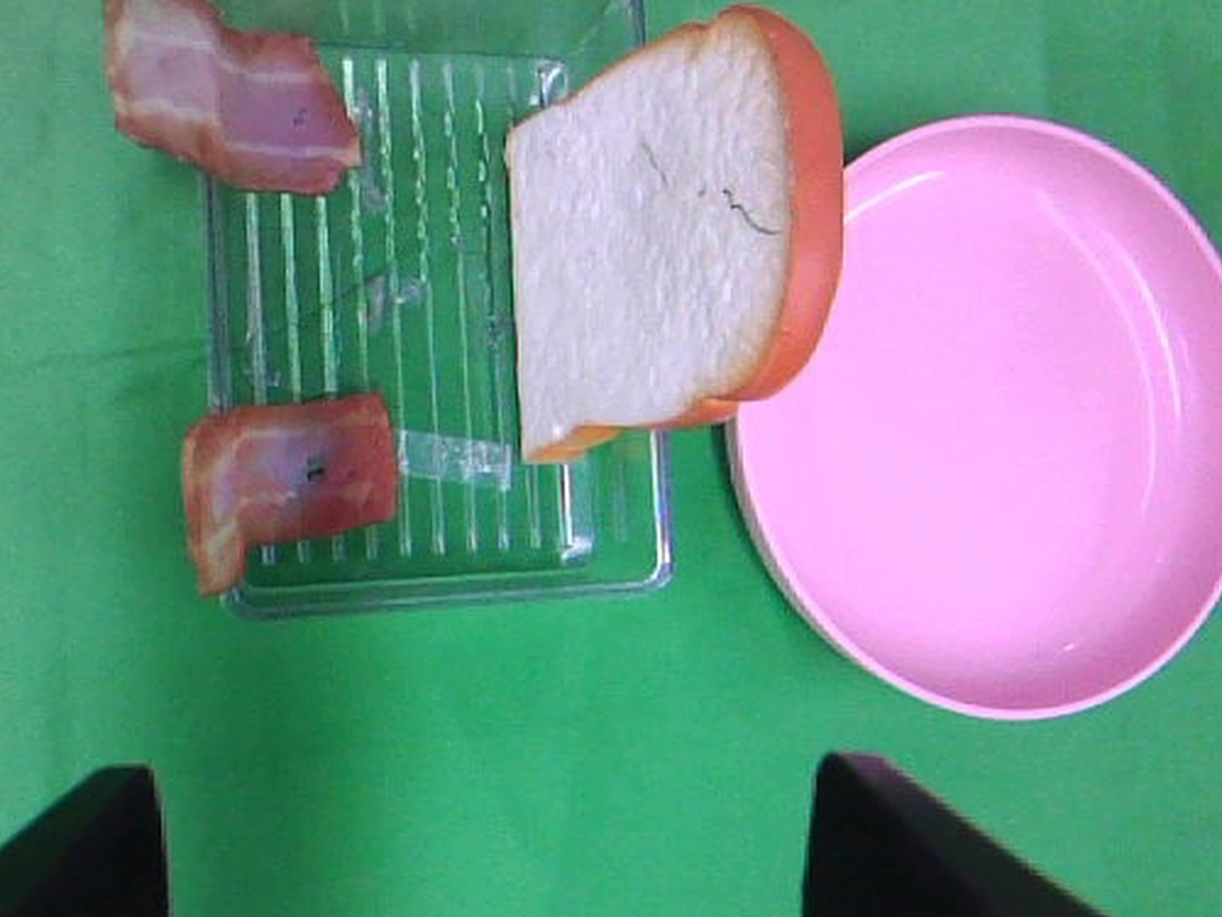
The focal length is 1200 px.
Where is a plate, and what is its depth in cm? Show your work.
Pixel: (1000, 485)
Edges: (896, 684), (1133, 165)
Span in pixels = √((1133 - 896)² + (684 - 165)²) = 571 px
Physical span ≈ 20.3 cm
Distance = focal length · physical span / span in pixels = 1200 · 20.3 / 571 = 42.7 cm
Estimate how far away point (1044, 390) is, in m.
0.45
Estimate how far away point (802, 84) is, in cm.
28.2
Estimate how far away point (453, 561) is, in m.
0.39
